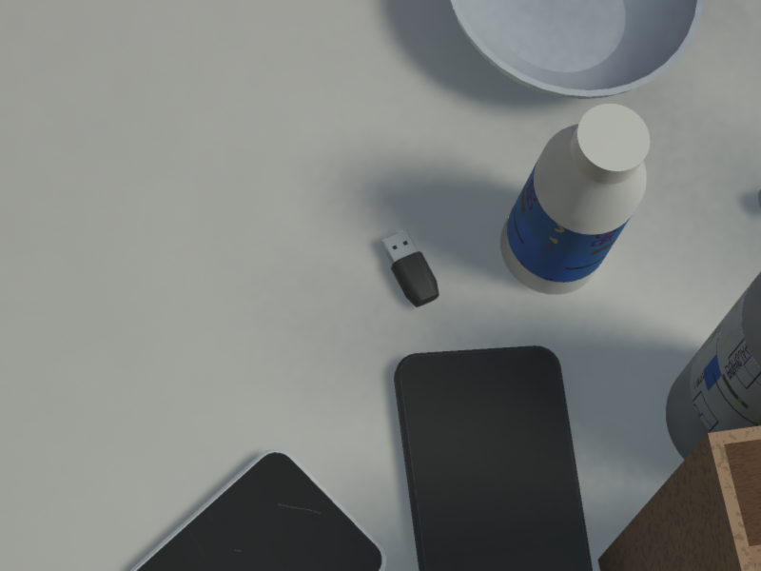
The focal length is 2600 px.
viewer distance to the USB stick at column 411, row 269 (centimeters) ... 112.8
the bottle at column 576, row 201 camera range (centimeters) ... 106.5
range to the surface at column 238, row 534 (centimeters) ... 107.4
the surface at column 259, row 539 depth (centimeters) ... 107.5
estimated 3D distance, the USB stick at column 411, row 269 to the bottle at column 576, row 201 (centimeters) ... 9.6
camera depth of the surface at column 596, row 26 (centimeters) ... 119.4
